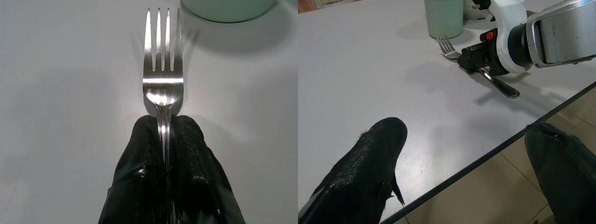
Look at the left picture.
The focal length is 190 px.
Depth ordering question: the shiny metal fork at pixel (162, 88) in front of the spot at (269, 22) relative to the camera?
yes
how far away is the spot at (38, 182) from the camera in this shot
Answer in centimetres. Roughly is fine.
11 centimetres
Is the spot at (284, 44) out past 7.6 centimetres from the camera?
yes
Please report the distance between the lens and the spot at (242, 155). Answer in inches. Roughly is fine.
4 inches
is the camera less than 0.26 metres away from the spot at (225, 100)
yes
